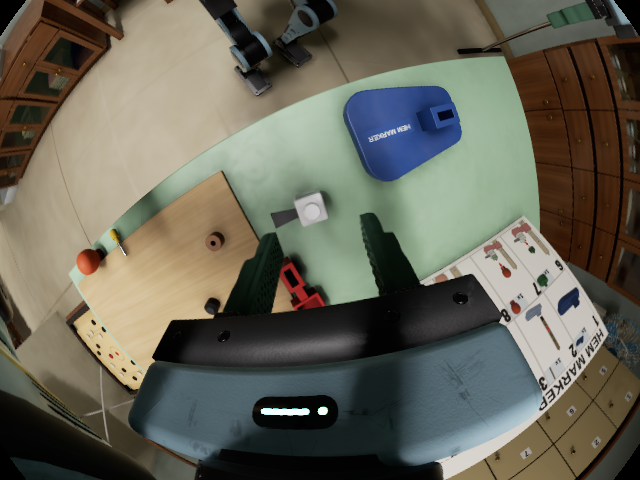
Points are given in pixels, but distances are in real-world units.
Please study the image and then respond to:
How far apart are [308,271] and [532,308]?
363mm

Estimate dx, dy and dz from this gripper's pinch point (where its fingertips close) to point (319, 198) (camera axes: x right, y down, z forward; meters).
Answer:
(-0.001, -0.040, 0.081)

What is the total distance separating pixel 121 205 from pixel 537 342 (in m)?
1.635

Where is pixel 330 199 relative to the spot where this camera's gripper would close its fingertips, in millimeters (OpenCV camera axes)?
(13, -49, 135)

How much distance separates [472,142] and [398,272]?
1.066ft

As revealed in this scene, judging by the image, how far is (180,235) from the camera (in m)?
0.272

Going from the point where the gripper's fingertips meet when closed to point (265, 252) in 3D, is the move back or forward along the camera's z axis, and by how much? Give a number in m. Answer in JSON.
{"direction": "back", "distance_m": 0.023}

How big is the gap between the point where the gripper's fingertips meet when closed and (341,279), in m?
0.185

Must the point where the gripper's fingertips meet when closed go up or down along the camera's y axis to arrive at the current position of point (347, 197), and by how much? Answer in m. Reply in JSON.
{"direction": "up", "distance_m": 0.052}

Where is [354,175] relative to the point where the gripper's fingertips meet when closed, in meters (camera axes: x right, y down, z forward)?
(0.044, -0.079, 0.128)

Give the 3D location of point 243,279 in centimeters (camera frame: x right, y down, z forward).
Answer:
(-3.9, 2.0, 11.0)

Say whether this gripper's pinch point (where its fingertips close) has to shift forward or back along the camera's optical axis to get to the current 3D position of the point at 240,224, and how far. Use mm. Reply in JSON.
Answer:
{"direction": "forward", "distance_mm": 124}

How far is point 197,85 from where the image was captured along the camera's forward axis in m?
0.800

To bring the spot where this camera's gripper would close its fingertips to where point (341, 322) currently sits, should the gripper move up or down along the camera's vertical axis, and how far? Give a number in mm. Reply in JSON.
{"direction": "down", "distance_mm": 25}

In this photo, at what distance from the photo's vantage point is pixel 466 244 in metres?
0.333

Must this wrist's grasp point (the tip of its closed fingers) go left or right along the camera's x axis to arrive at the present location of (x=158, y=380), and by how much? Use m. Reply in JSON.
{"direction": "left", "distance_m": 0.049}

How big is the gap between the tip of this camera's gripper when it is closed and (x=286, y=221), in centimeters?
10.3

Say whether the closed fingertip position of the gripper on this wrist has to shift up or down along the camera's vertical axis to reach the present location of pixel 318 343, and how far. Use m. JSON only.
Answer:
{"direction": "down", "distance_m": 0.029}

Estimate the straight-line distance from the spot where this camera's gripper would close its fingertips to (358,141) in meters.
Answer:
0.155

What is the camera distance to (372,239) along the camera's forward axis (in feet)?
0.379
